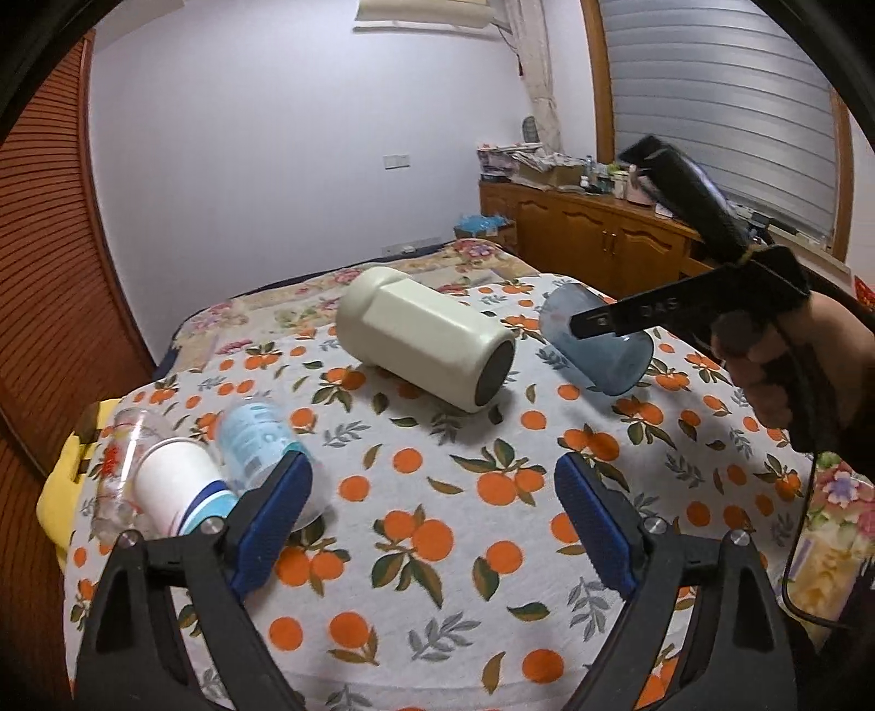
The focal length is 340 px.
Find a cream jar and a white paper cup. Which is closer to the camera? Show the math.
Cream jar: pixel (427, 345), depth ≈ 23.5 cm
White paper cup: pixel (175, 487), depth ≈ 13.5 cm
Comparison: 13.5 < 23.5
Closer: white paper cup
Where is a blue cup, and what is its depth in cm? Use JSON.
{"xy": [607, 356], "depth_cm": 23.9}
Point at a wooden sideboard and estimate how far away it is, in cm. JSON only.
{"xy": [602, 246], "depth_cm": 138.8}
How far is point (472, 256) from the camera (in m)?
1.331
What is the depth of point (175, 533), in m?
0.118
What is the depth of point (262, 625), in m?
0.124
